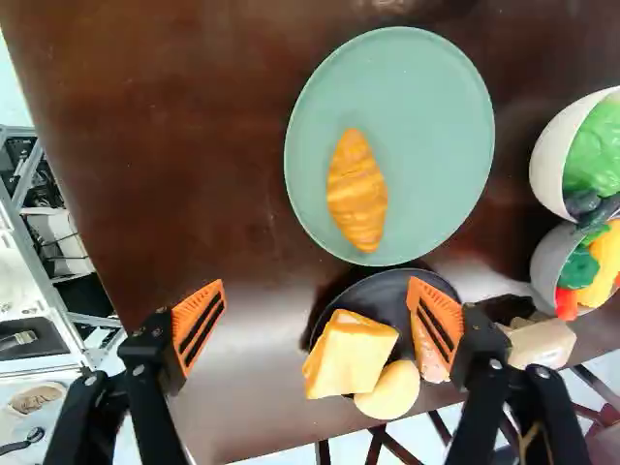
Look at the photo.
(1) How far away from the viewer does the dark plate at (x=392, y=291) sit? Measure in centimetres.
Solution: roughly 34.6 centimetres
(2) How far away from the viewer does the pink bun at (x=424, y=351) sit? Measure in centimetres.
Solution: roughly 33.5 centimetres
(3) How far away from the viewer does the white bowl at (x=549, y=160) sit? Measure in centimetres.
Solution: roughly 26.5 centimetres
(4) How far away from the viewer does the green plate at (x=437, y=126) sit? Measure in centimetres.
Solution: roughly 27.0 centimetres
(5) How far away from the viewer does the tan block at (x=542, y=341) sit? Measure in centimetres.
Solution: roughly 36.4 centimetres
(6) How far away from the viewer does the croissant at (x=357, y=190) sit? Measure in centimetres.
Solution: roughly 24.4 centimetres
